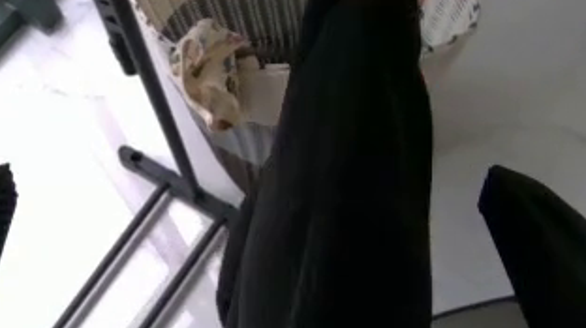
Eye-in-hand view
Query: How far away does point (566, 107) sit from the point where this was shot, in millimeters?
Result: 1332 mm or so.
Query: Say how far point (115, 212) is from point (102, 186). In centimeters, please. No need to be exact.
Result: Best guess: 8 cm.
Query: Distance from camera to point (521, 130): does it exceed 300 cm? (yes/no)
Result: No.
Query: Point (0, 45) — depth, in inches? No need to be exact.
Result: That's 58 in.
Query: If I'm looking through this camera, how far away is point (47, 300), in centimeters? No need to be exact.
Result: It's 116 cm away.
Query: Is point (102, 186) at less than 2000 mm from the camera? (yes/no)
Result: Yes.
